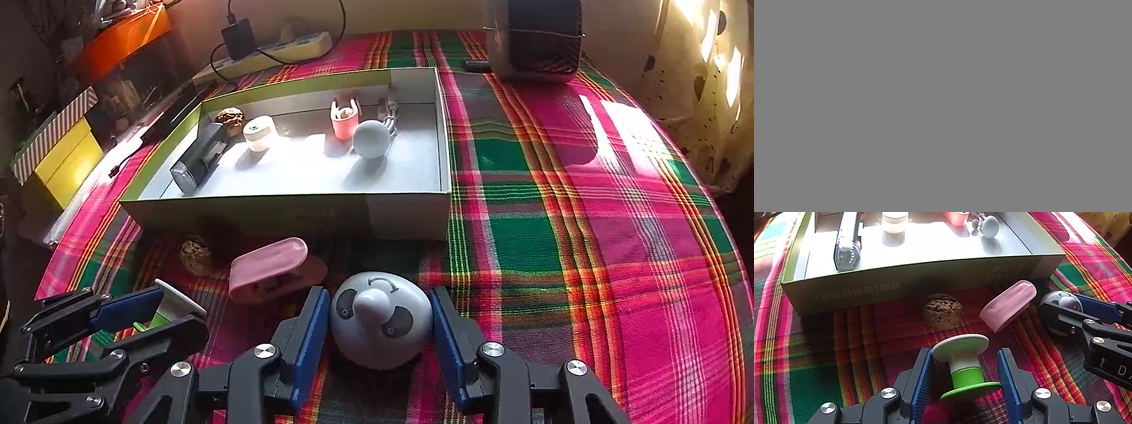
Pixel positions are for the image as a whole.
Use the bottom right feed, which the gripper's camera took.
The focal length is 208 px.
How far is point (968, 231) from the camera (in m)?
0.229
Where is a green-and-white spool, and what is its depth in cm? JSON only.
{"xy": [965, 367], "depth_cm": 10.6}
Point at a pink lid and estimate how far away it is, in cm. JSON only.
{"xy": [1008, 305], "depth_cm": 14.4}
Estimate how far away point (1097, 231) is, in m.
0.704
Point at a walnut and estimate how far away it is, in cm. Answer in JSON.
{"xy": [941, 310], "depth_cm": 12.7}
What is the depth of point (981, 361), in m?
0.137
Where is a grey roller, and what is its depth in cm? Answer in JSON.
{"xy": [987, 226], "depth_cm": 21.4}
